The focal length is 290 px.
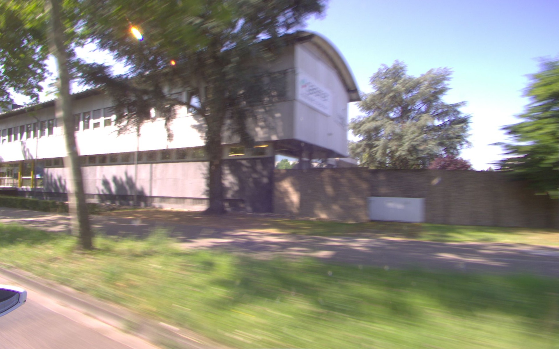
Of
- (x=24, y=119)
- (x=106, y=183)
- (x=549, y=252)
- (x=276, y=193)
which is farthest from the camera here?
(x=24, y=119)

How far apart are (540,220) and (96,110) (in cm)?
2880

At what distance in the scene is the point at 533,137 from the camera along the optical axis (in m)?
10.0

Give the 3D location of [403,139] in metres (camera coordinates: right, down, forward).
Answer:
(14.85, -4.68, 34.27)

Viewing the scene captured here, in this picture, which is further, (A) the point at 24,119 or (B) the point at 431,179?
(A) the point at 24,119

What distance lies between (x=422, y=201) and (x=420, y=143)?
22551 mm

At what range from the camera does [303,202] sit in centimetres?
1437

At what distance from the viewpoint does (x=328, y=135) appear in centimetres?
1723

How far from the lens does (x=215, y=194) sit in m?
13.4

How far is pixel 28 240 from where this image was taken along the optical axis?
6.73 m

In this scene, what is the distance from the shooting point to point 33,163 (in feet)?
96.3

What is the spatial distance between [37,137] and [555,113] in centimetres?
3829

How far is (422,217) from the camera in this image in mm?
12888

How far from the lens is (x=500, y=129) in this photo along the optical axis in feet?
37.9

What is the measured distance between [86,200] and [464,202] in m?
13.8

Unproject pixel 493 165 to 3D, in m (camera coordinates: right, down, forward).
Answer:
(8.57, -0.55, 11.50)

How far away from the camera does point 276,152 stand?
1568cm

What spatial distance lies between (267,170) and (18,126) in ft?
102

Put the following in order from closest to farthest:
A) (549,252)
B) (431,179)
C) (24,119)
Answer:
(549,252) → (431,179) → (24,119)

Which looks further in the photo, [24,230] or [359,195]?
[359,195]

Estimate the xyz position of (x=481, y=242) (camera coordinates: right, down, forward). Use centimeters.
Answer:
(567, 170, 802)

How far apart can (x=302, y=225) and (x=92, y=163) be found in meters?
27.0

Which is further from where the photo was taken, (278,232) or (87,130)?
(87,130)
